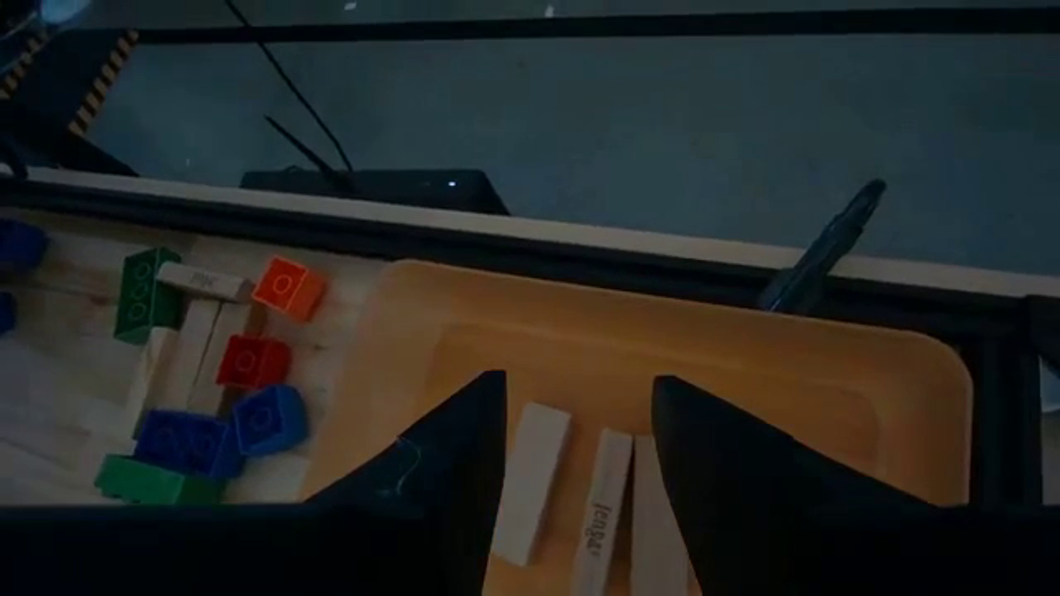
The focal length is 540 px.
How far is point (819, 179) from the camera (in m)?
1.158
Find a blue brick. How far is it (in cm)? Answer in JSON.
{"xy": [24, 240], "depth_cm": 43.8}
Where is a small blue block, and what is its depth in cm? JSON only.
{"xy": [270, 411], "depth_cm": 31.2}
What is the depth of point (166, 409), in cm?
34.2
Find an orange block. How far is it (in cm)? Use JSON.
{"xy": [289, 290], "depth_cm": 34.2}
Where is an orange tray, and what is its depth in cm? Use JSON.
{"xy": [863, 388], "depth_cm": 25.5}
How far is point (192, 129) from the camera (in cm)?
179.0
